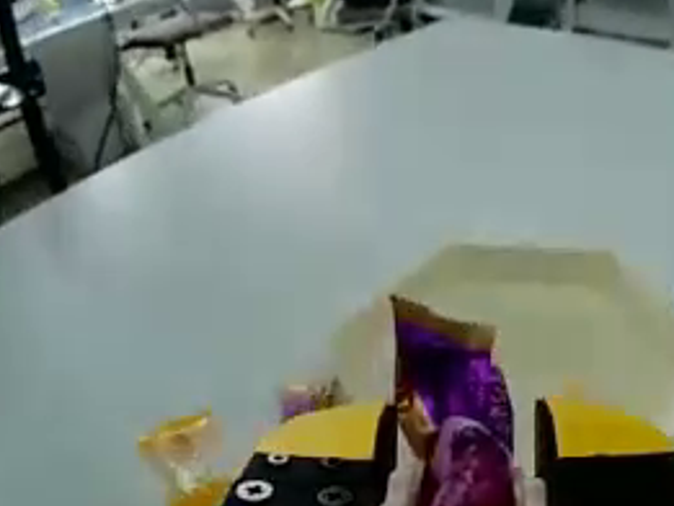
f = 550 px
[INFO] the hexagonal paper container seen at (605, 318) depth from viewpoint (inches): 12.5
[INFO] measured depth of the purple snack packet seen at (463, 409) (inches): 4.9
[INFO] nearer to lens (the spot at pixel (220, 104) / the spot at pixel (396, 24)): spot at pixel (396, 24)
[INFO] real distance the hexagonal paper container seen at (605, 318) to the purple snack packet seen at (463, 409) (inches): 9.3
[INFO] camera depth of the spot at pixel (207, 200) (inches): 21.8
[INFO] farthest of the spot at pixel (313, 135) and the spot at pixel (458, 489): spot at pixel (313, 135)
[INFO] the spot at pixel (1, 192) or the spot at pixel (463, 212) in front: spot at pixel (463, 212)
